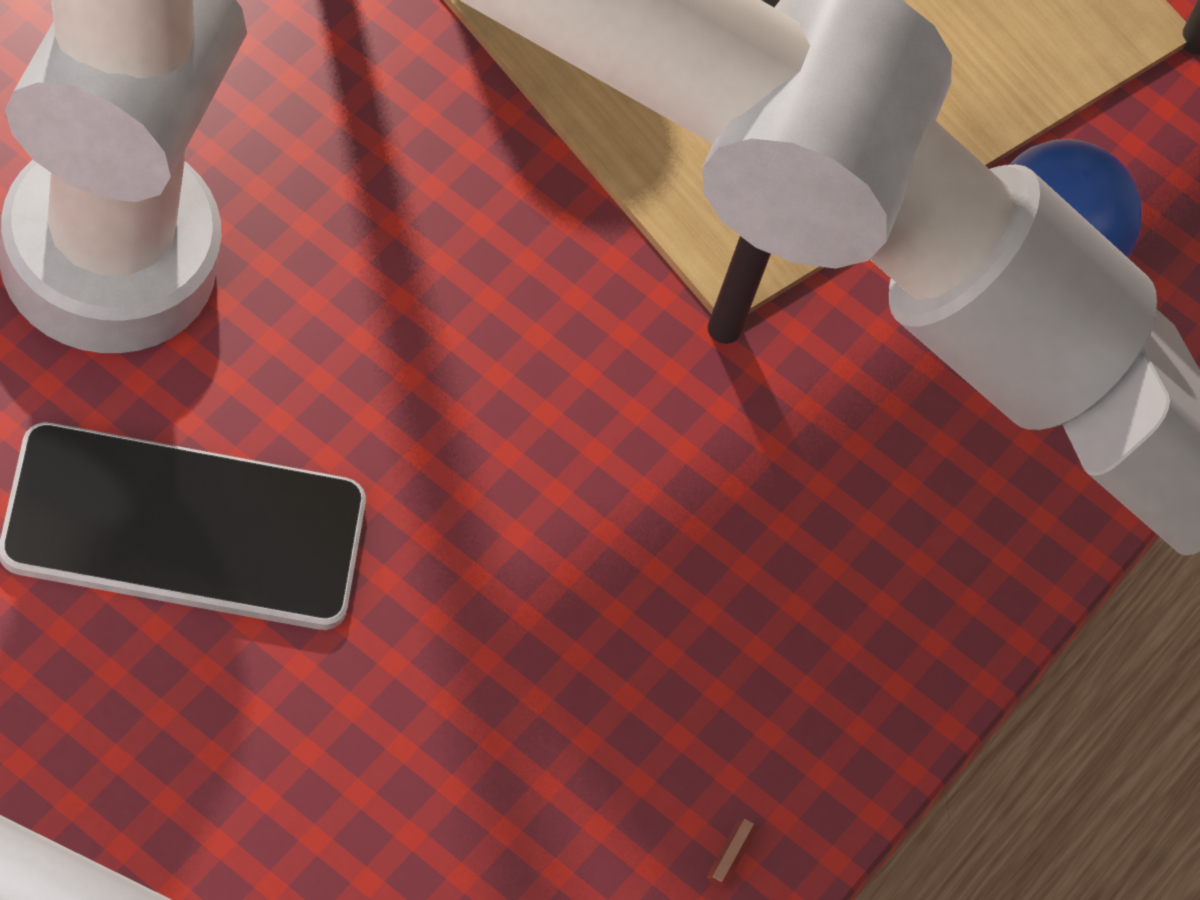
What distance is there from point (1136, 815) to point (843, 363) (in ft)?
3.448

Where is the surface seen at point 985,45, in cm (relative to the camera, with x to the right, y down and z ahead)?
(17.7, -18.6, 178.8)

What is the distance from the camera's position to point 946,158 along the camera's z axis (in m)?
1.394

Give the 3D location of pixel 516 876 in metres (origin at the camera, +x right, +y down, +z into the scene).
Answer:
(-0.033, 0.171, 1.555)

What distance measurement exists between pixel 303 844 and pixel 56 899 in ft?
1.330

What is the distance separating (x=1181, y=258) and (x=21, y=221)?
52.0 centimetres

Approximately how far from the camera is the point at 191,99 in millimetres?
1514

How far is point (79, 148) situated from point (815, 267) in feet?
1.171

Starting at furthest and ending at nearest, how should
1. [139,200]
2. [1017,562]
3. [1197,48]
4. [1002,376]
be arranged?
[1197,48] > [1017,562] > [139,200] > [1002,376]

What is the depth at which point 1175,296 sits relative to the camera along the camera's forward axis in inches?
68.64

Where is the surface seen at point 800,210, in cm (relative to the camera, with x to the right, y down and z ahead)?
(7.1, -8.5, 138.0)

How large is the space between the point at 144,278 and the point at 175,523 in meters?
0.105

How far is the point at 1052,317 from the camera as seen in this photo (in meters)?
1.406

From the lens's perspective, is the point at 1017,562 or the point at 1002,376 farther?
the point at 1017,562

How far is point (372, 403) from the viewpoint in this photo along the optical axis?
165.0 cm

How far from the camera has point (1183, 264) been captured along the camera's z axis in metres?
1.753

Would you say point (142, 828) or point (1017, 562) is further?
point (1017, 562)

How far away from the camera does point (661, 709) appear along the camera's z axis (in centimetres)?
160.2

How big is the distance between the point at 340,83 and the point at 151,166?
227 mm

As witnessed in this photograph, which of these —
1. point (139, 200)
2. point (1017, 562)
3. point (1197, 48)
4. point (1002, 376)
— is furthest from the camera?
point (1197, 48)

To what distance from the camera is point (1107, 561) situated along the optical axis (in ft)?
5.482

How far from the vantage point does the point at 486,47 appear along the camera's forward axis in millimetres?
1745
